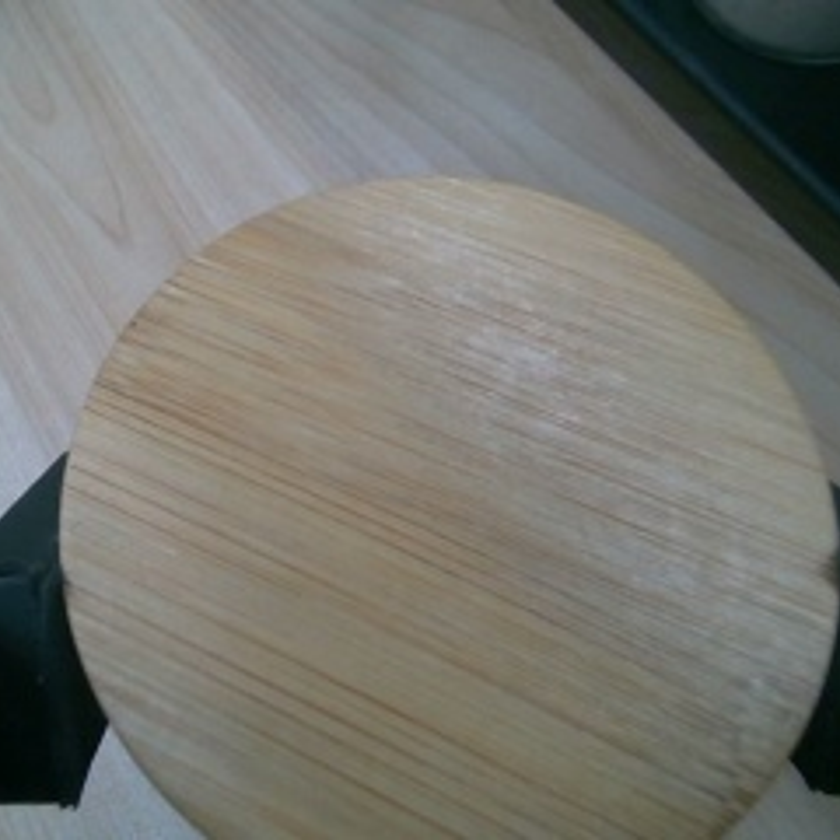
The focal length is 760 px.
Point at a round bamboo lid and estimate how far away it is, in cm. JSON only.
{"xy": [449, 509], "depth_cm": 6.0}
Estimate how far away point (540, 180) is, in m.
0.203
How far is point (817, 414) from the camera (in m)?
0.177
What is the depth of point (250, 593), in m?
0.059
